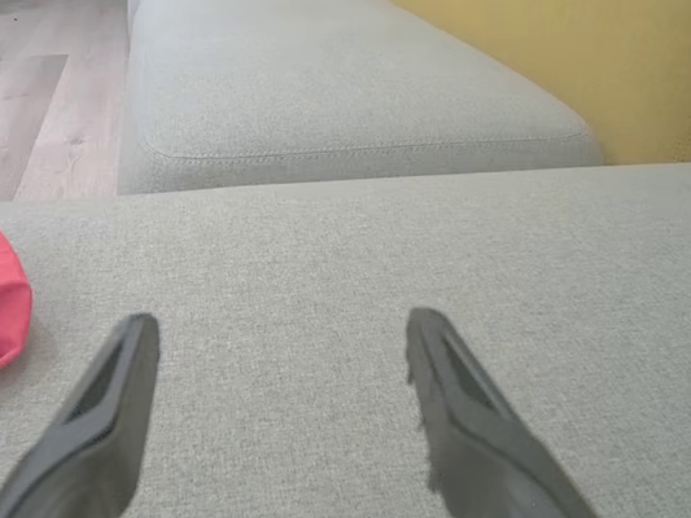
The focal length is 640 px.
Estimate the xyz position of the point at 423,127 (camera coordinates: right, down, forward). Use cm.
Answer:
(8.5, -14.7, 72.2)

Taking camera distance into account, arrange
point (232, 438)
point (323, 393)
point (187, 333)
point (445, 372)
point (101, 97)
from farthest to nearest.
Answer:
point (101, 97) > point (187, 333) > point (323, 393) > point (232, 438) > point (445, 372)

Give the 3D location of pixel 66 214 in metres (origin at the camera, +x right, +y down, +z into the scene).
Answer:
(-0.207, -0.034, 0.453)

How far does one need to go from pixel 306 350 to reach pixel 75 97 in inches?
70.34

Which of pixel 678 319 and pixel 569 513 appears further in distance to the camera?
pixel 678 319

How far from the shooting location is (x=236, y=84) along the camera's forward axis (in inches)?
30.22

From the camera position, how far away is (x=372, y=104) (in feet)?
2.43

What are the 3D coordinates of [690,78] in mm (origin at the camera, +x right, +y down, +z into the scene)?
(376, -198, 731)

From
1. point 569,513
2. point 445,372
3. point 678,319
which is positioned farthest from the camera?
point 678,319

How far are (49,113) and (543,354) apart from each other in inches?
67.67

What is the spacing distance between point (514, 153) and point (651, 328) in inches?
16.52

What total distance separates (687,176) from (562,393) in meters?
0.34

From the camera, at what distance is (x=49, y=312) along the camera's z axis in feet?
1.11

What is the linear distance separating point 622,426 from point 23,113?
5.909ft

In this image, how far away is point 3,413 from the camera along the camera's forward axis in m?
0.27

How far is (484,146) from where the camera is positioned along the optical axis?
2.386ft

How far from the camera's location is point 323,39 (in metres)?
0.95

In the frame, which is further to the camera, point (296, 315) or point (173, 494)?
point (296, 315)

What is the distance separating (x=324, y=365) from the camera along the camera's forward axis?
31.0cm

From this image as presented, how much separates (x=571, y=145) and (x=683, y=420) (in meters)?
0.53

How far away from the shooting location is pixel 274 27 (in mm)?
1002

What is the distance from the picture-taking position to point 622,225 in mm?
449

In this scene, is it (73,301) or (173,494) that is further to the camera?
(73,301)
